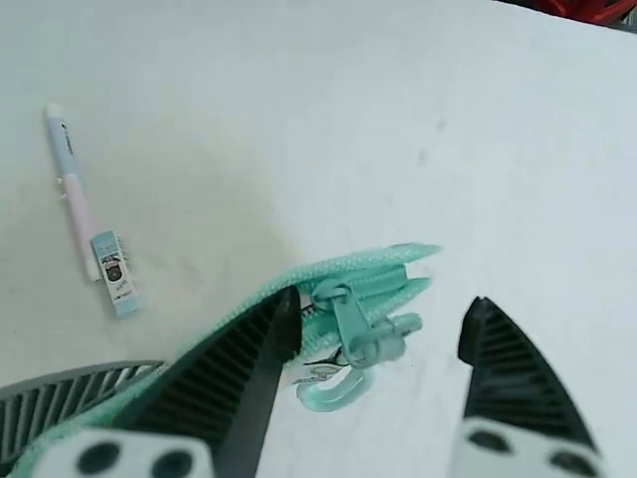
please estimate depth for the pastel pen at <73, 190>
(A) 17.5 centimeters
(B) 56.2 centimeters
(C) 31.4 centimeters
Answer: C
Depth of pixel <548, 332> from the viewer?
(A) 16.9 centimeters
(B) 31.6 centimeters
Answer: B
The small eraser at <112, 261> — depth?
(A) 14.1 centimeters
(B) 30.7 centimeters
(C) 66.7 centimeters
(D) 144.8 centimeters
Answer: B
how far away is pixel <616, 409> from the camera in this shot
(A) 44.2 centimeters
(B) 31.3 centimeters
(C) 62.5 centimeters
Answer: B
Give the 3D distance separating the small eraser at <112, 261> and the pastel pen at <73, 190>.
(A) 22.9 centimeters
(B) 2.9 centimeters
(C) 5.8 centimeters
(D) 11.5 centimeters
Answer: C
Say how far pixel <548, 332> is from pixel <311, 69>.
(A) 53.8 centimeters
(B) 12.0 centimeters
(C) 25.4 centimeters
Answer: C
Distance of pixel <573, 243> relative to pixel <225, 17>?
(A) 30.3 centimeters
(B) 63.9 centimeters
Answer: A
